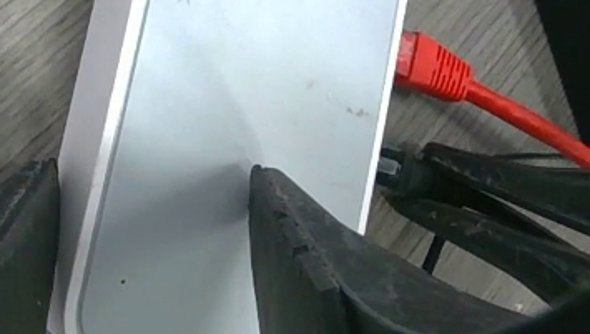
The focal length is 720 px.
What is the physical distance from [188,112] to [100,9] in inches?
1.14

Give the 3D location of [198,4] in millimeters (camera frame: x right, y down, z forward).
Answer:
(-19, -32, 140)

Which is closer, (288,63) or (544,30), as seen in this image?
(288,63)

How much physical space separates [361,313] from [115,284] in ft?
0.25

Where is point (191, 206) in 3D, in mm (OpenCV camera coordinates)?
(-21, 8, 146)

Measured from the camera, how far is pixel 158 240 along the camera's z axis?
0.14 metres

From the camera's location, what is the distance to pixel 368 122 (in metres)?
0.17

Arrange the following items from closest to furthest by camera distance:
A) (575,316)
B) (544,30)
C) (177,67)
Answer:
(575,316), (177,67), (544,30)

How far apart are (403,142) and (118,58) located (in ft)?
0.33

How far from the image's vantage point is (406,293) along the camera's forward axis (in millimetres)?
84

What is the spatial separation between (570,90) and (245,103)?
141 mm

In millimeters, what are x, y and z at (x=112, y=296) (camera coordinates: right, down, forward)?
(-35, 25, 137)

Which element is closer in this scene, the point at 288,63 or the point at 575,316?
the point at 575,316

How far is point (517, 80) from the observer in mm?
238

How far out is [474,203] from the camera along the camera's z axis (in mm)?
193

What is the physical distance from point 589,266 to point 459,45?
0.258ft

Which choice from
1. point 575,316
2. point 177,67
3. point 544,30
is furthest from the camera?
point 544,30

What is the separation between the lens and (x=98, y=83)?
0.14 metres

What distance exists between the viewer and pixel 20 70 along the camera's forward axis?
142mm

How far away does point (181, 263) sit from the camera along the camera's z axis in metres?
0.15

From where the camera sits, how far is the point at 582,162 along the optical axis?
0.23 m

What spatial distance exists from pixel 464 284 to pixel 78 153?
5.31 inches
